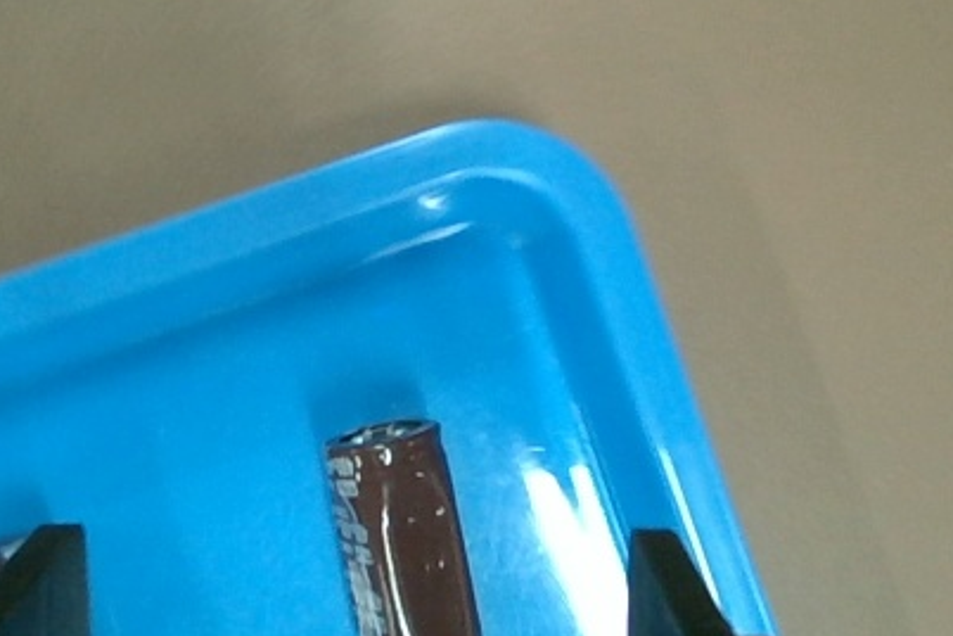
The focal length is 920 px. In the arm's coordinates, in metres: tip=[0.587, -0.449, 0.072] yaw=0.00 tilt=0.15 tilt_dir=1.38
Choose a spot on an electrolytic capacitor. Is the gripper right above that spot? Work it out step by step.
Electrolytic capacitor: at (411, 556)
Spot straight below the gripper: (366, 507)
Gap right in the picture: about 0.011 m
Gap up in the picture: about -0.012 m
Picture right, in the arm's axes = (cos(yaw), sin(yaw)) = (cos(0.00), sin(0.00)) = (1.000, 0.000)
Picture up, in the arm's axes = (-sin(yaw), cos(yaw)) = (0.000, 1.000)
Move = gap right * picture right + gap up * picture up = 0.011 * (1.000, 0.000) + (-0.012) * (0.000, 1.000) = (0.011, -0.012) m
Goal = tip + move = (0.587, -0.449) + (0.011, -0.012) = (0.598, -0.461) m
Length of the move = sqrt(0.011^2 + (-0.012)^2) = 0.016 m
Lined up (within 0.02 m)? 0.016 < 0.02, so yes
